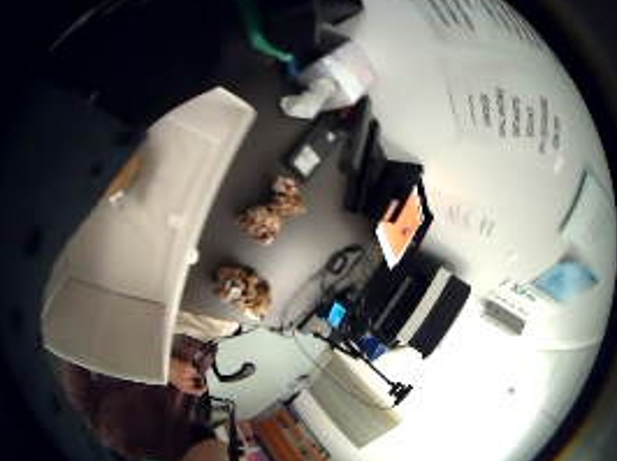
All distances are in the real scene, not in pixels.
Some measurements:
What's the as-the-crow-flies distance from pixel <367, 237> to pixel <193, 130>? 64.9 centimeters
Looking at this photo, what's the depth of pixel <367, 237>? 68.1 centimeters
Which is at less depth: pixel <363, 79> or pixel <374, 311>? Pixel <363, 79>
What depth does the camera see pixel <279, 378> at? 195.7 centimeters
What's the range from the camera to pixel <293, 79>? 32.7 centimeters
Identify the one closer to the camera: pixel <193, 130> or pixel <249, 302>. Pixel <193, 130>
